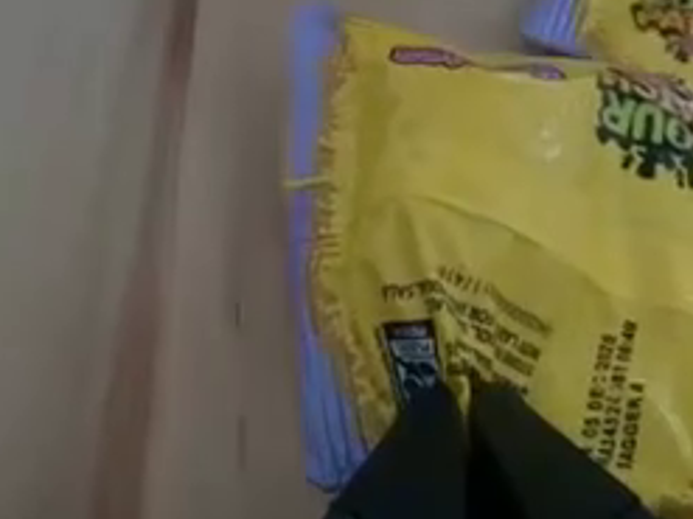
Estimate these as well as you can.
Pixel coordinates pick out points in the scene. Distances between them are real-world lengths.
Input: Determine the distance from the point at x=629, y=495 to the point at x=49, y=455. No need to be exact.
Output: 0.06 metres
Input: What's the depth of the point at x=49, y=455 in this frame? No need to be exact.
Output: 0.10 metres
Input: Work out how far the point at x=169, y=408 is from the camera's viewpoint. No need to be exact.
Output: 0.11 metres
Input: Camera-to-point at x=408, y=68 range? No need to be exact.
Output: 0.13 metres
